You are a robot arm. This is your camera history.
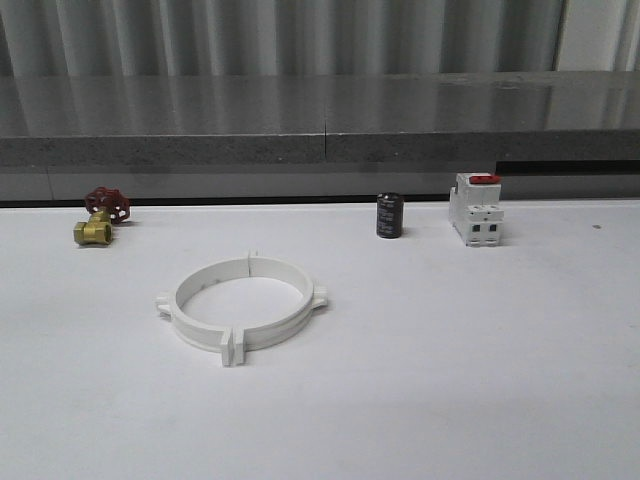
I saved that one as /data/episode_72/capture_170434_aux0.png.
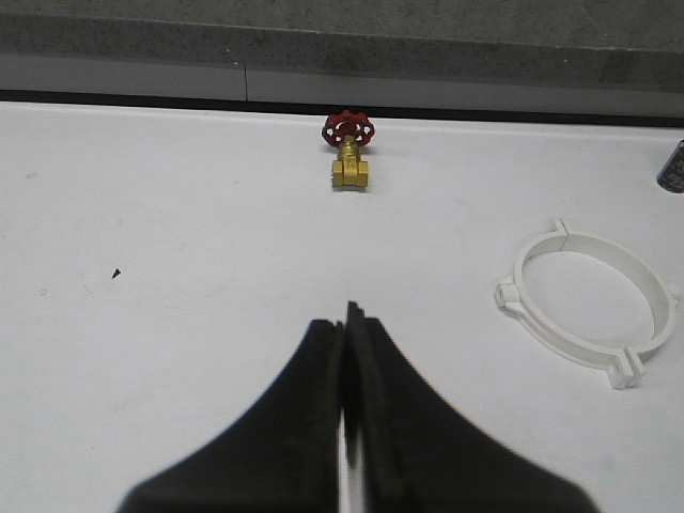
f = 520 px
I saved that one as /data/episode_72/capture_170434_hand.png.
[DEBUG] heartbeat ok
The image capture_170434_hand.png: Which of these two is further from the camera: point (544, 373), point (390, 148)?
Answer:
point (390, 148)
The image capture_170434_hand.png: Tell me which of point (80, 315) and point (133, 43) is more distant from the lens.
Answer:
point (133, 43)
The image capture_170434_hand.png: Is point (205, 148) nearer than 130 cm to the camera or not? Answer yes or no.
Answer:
yes
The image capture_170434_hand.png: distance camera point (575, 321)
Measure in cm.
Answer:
41.2 cm
